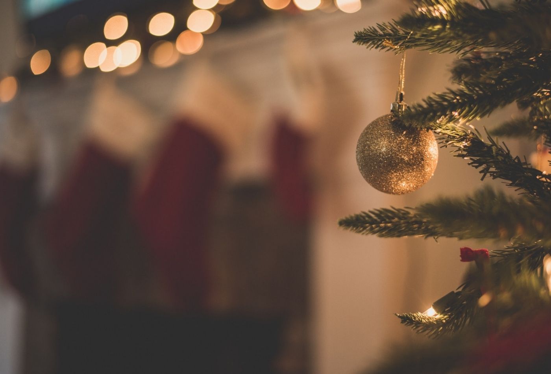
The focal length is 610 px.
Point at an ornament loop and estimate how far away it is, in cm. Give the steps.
Position in the image: (400, 91)
Edges: (397, 114), (404, 50)
Size in the image = √((404 - 397)² + (114 - 50)²) = 64 px
Physical size ≈ 4.2 cm
Distance = focal length · physical size / size in the image = 610 · 4.2 / 64 = 40.0 cm
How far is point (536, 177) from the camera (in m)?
0.392
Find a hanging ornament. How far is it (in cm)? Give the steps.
Position in the image: (396, 150)
Edges: (396, 194), (402, 54)
Size in the image = √((402 - 396)² + (194 - 54)²) = 140 px
Physical size ≈ 9.1 cm
Distance = focal length · physical size / size in the image = 610 · 9.1 / 140 = 39.6 cm
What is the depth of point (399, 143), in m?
0.389
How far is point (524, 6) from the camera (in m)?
0.363
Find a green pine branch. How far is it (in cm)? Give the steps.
Position in the image: (389, 223)
Edges: (339, 221), (436, 228)
Size in the image = √((436 - 339)² + (228 - 221)²) = 97 px
Physical size ≈ 6.4 cm
Distance = focal length · physical size / size in the image = 610 · 6.4 / 97 = 40.2 cm
